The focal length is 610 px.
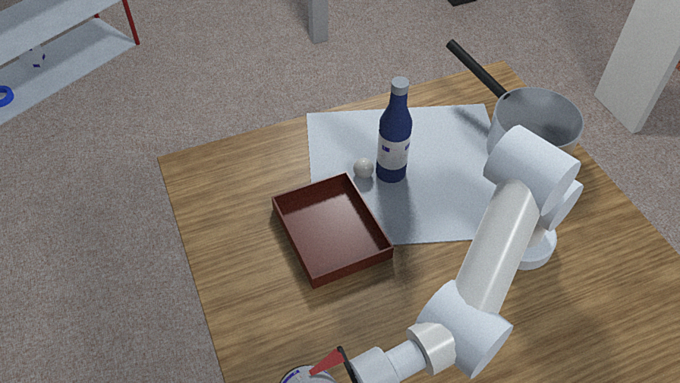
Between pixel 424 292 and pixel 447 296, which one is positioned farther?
pixel 424 292

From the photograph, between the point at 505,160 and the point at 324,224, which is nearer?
the point at 505,160

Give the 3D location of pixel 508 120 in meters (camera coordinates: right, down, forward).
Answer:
(0.357, -0.150, 1.285)

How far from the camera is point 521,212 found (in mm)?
823

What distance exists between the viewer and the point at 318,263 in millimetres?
1068

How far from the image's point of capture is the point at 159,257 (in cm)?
203.1

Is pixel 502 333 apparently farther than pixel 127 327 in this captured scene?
No

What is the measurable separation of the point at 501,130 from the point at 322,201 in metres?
0.365

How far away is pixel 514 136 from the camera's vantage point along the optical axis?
33.32 inches

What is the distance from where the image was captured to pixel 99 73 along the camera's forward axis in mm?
2617

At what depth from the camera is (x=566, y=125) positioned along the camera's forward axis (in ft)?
4.039

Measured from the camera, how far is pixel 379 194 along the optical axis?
46.05 inches

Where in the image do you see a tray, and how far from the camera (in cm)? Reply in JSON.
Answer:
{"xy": [332, 229], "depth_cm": 111.4}

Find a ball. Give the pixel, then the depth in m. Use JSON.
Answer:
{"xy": [363, 168], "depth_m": 1.165}

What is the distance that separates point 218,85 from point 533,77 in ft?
4.441

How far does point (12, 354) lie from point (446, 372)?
1.446m

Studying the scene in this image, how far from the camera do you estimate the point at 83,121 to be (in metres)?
2.430

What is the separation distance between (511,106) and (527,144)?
1.451 ft

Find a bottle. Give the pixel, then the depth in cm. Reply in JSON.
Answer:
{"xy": [395, 134], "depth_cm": 108.4}

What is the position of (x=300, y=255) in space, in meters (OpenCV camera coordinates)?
(-0.069, 0.110, 1.045)
